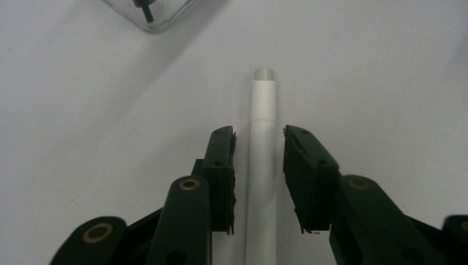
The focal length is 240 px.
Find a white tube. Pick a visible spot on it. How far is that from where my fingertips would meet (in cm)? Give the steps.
Where the fingertips would meet: pixel (254, 148), depth ≈ 11.4 cm
White tube: pixel (261, 245), depth ≈ 10.0 cm
Forward = object depth - fingertip depth = 10.0 - 11.4 = -1.4 cm
Right of the fingertips ≈ 0.2 cm
Down from the fingertips ≈ 4.0 cm
Straight-line distance = sqrt(forward^2 + right^2 + down^2) = sqrt((-1.4)^2 + 0.2^2 + 4.0^2) = 4.2 cm
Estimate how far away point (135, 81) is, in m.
0.129
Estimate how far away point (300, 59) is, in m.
0.134
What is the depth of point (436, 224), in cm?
11.3
